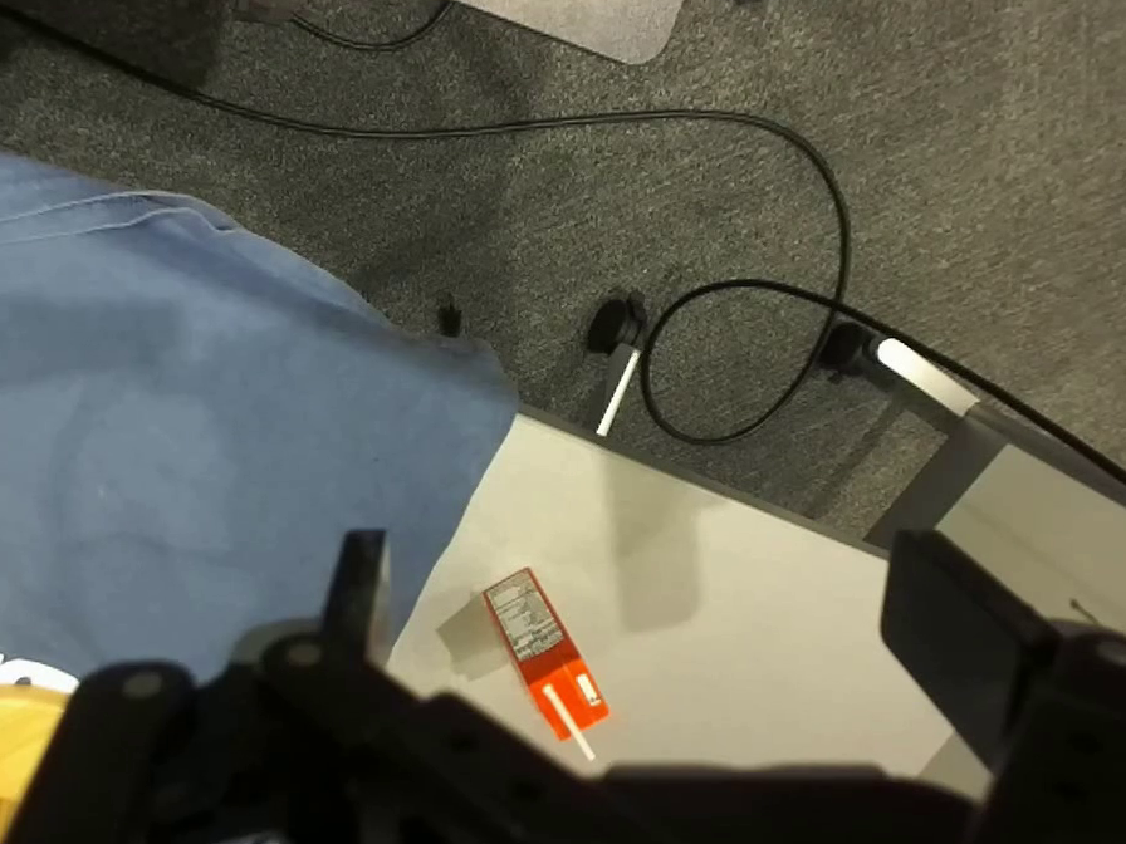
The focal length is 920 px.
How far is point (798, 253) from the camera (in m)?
1.35
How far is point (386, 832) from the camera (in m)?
0.10
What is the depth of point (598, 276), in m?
1.30
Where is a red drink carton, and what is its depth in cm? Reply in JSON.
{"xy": [557, 661], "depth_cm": 48.2}
